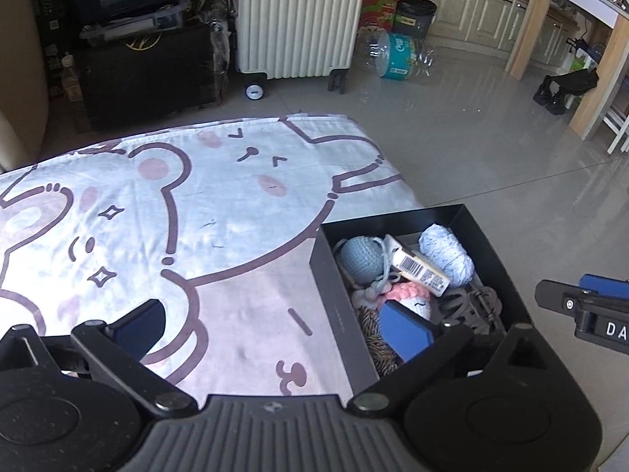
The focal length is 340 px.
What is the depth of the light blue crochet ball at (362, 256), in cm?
35.4
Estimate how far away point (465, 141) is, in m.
0.885
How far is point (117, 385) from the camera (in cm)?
6.5
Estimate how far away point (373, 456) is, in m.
0.045
